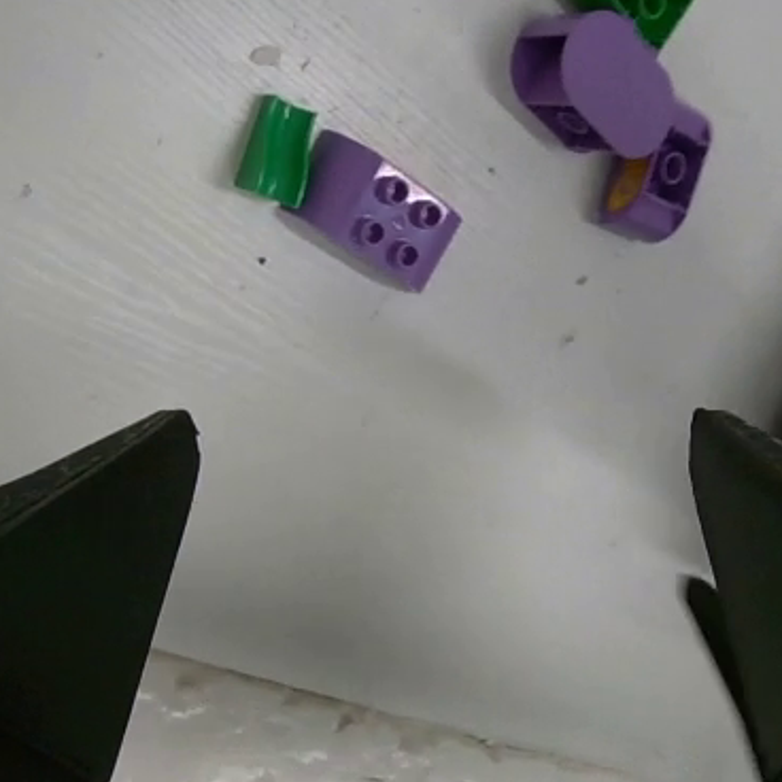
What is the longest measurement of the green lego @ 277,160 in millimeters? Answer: That's around 30 mm.
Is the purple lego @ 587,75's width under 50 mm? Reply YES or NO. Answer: NO
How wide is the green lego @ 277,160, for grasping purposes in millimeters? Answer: I'd estimate 19 mm.
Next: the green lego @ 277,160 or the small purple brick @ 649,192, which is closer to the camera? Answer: The nearer one is the green lego.
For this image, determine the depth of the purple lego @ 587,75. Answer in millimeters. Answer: I'd say 299 mm.
